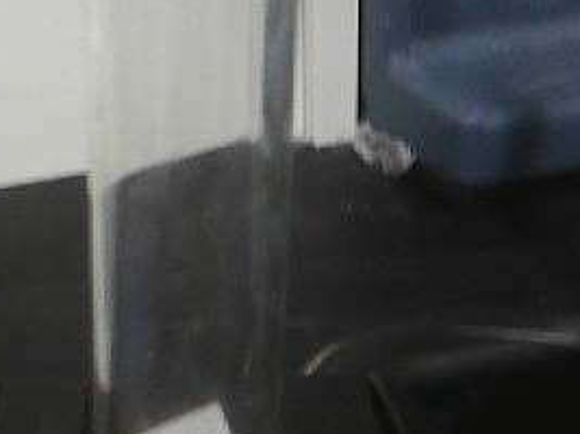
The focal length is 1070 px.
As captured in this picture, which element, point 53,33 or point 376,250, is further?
point 53,33

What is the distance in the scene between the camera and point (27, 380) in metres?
0.396

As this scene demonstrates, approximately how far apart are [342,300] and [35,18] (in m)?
0.204

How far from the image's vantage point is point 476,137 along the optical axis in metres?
0.484

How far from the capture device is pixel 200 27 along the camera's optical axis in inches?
3.44

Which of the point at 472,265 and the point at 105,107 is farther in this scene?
the point at 472,265

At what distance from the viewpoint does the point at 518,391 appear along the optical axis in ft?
1.370

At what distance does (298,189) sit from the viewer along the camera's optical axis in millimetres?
525

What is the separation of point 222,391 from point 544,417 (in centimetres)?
34.9

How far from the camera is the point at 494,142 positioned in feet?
1.591

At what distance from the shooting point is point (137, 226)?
92mm

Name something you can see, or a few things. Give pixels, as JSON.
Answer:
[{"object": "clear glass tube", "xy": [192, 116]}]

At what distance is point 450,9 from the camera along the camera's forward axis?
1.792 ft

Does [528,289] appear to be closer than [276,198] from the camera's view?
No

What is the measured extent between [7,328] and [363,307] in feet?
0.471

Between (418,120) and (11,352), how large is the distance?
0.220m

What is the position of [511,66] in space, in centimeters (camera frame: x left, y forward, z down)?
(-10.7, 53.5, -7.4)

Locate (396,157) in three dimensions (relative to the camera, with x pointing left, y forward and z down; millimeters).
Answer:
(-52, 532, -29)
